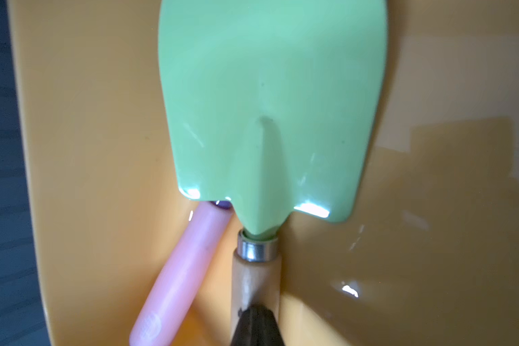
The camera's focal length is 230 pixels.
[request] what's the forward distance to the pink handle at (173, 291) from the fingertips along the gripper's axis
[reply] 2.6cm
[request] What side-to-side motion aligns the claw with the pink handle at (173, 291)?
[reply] 4.8cm to the left
